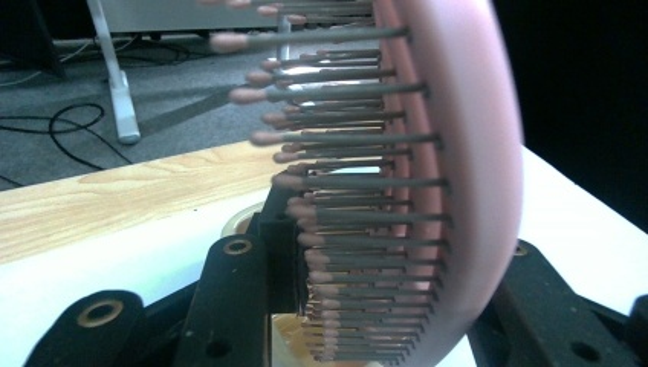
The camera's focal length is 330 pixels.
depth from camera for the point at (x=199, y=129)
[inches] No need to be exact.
That's 52 inches.
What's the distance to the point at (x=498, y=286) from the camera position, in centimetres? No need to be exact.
6 centimetres from the camera.
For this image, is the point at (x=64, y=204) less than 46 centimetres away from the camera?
Yep.
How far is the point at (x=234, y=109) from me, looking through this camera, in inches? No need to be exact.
58 inches or so.
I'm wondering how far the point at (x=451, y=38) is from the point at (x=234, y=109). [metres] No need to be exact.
It comes to 1.51 metres.
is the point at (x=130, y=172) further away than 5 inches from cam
Yep.
